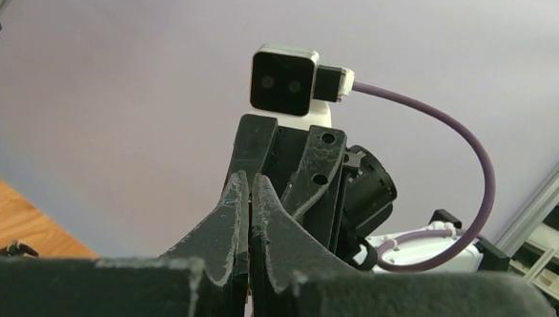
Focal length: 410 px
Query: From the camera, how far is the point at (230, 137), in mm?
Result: The depth of the point at (230, 137) is 754 mm.
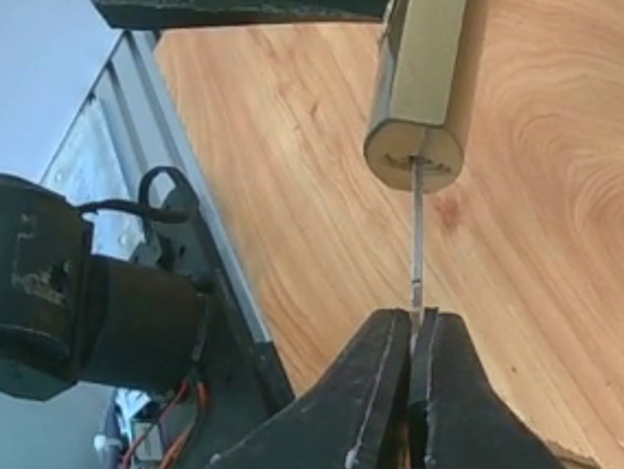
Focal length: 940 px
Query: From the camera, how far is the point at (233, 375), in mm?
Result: The depth of the point at (233, 375) is 462 mm.
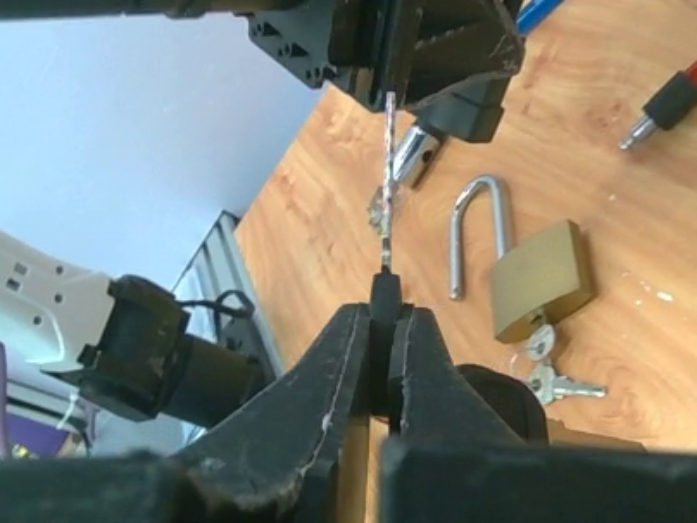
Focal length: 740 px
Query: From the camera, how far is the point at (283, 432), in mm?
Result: The depth of the point at (283, 432) is 85 mm.
